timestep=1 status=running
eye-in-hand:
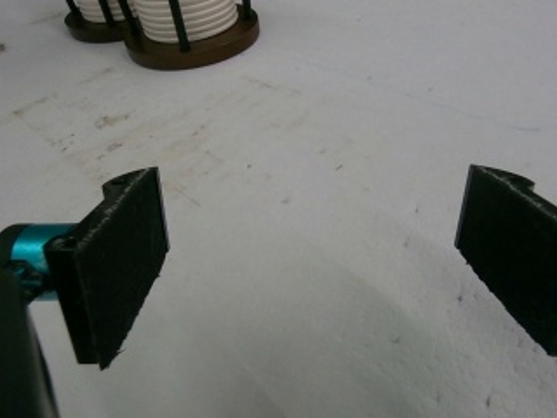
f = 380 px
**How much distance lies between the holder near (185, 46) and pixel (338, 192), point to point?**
Just about 6.7 inches.

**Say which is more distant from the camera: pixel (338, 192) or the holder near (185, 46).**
My answer is the holder near (185, 46).

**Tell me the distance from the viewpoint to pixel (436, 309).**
5.0 inches or so.

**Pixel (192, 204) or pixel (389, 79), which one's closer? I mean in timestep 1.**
Pixel (192, 204) sits closer.

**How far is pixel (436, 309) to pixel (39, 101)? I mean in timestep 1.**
About 11.1 inches.

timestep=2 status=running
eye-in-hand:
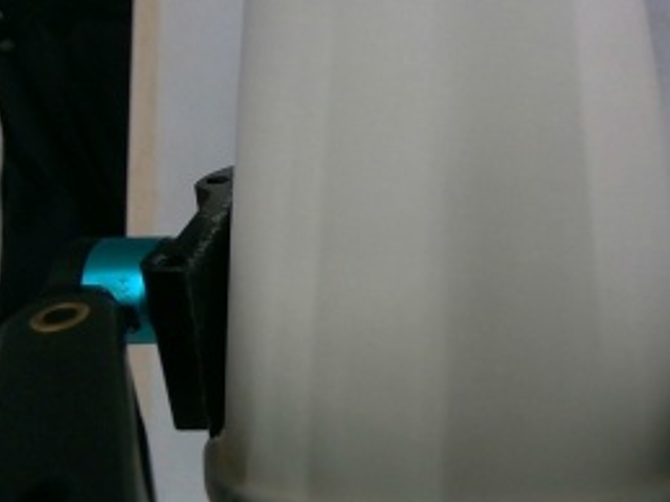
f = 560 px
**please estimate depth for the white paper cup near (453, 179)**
Its depth is about 2.6 inches.

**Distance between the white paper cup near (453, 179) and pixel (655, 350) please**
They're about 1.3 inches apart.

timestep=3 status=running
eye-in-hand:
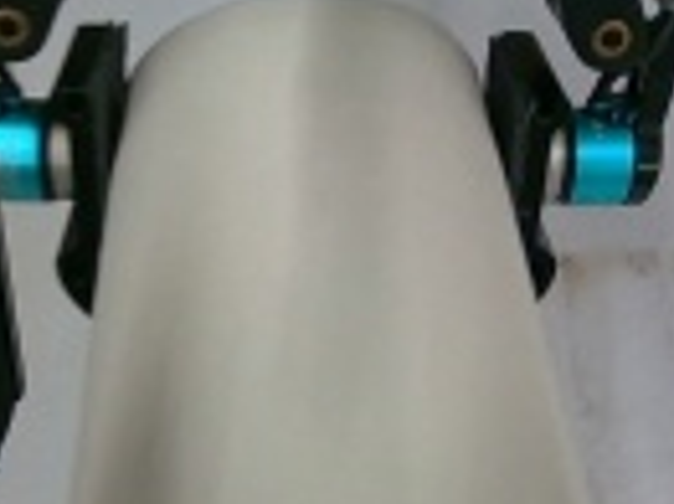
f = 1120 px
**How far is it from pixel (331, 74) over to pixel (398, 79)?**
That's roughly 0.4 inches.

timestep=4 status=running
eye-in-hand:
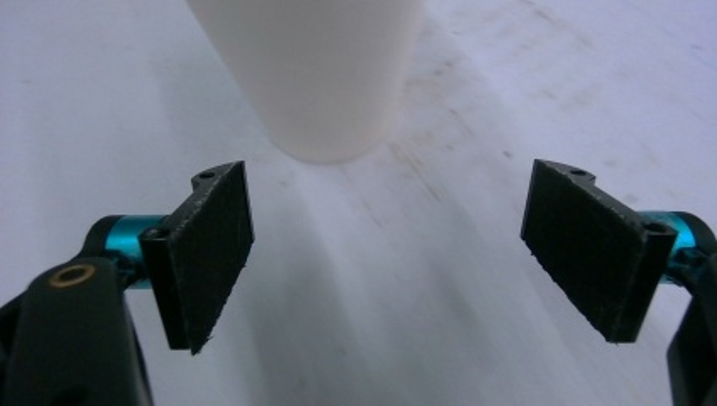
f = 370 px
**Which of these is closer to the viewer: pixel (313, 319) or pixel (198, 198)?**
Pixel (198, 198), by the look of it.

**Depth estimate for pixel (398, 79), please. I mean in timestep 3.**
5.7 inches or so.

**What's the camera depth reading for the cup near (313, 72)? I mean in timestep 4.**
About 3.8 inches.

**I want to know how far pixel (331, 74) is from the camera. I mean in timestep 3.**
Around 5.6 inches.

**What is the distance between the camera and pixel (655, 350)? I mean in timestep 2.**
2.5 inches, roughly.

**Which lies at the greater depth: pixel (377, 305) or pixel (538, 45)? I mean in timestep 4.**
I'd go with pixel (538, 45).

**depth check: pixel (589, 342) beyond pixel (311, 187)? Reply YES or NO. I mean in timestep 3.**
YES

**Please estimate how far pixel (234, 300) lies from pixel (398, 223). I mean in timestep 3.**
roughly 0.8 inches

